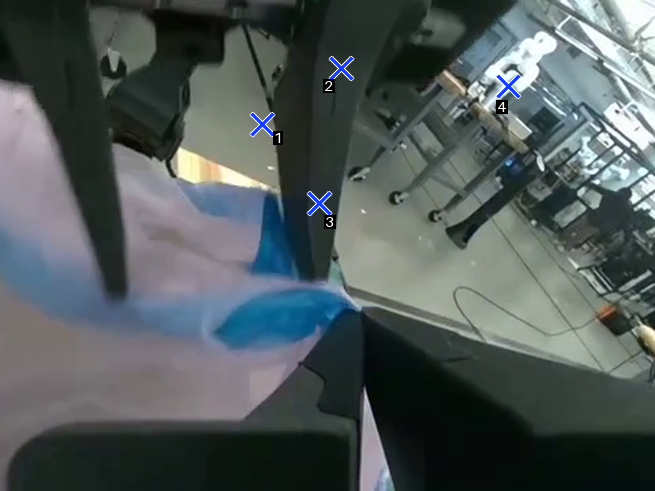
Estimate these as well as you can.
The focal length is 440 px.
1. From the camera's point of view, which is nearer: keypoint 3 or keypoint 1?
keypoint 3
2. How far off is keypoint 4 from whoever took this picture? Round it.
3.2 meters
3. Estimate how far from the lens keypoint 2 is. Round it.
0.1 meters
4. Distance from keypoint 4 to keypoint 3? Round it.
3.5 meters
